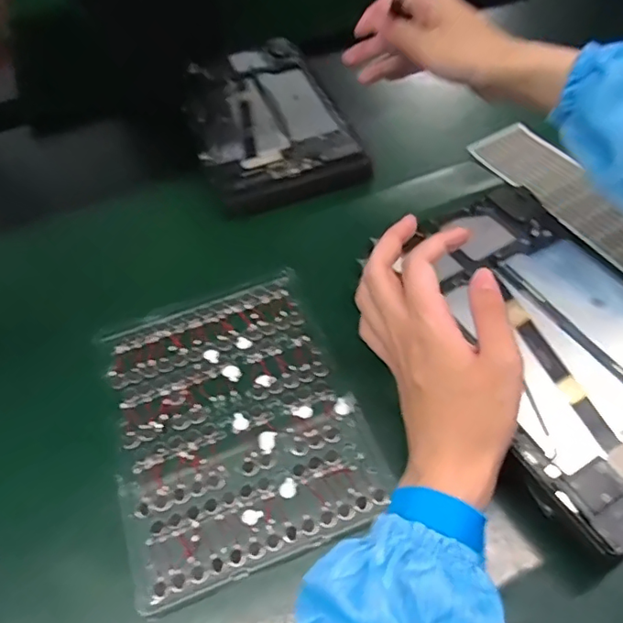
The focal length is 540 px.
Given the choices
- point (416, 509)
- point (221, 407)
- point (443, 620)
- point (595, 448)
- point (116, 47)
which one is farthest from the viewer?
point (116, 47)

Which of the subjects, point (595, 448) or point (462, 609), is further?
point (595, 448)

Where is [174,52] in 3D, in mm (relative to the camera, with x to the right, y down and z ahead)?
(-164, -309, 641)

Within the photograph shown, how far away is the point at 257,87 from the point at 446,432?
45.9 cm

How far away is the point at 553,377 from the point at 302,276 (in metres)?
0.26

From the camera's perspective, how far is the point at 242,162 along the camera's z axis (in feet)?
1.72

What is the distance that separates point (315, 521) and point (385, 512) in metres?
0.07

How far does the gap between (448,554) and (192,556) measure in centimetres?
15.8

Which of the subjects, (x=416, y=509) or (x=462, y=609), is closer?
(x=462, y=609)

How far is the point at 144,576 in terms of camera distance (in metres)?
0.32

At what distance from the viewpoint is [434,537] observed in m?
0.26

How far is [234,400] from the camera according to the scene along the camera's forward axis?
389 millimetres

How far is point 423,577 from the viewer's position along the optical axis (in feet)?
0.83

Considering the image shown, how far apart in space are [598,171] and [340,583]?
0.31m

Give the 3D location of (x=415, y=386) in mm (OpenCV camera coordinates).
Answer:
(58, 42, 300)

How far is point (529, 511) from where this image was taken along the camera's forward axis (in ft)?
1.09

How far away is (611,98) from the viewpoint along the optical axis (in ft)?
1.12

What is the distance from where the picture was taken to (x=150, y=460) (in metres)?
0.36

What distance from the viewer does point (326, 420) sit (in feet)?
1.23

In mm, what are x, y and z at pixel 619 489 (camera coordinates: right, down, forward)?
(168, 97, 293)

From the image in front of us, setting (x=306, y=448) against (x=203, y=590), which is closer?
(x=203, y=590)

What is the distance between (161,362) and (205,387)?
0.04 meters

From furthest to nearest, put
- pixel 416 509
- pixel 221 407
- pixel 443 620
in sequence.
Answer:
pixel 221 407 > pixel 416 509 > pixel 443 620
